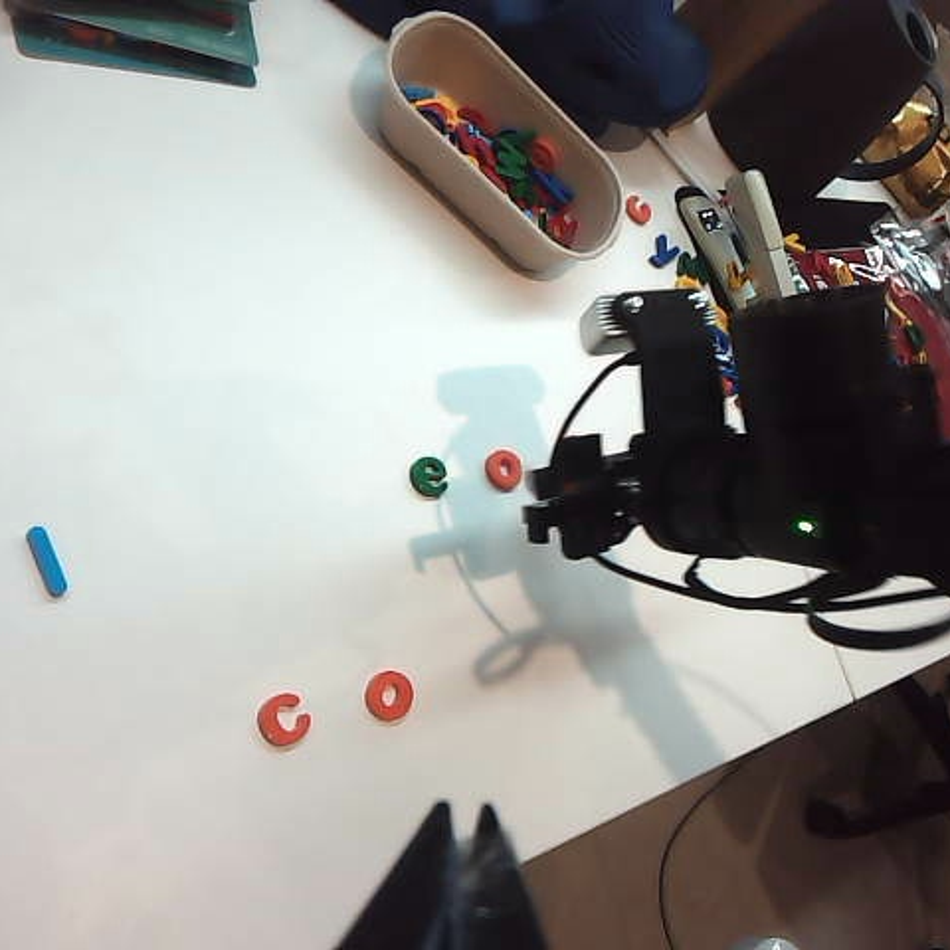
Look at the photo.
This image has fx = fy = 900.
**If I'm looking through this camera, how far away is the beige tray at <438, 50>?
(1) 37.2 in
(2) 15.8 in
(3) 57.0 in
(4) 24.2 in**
4

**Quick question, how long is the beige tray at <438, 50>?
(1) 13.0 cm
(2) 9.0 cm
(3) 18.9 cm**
3

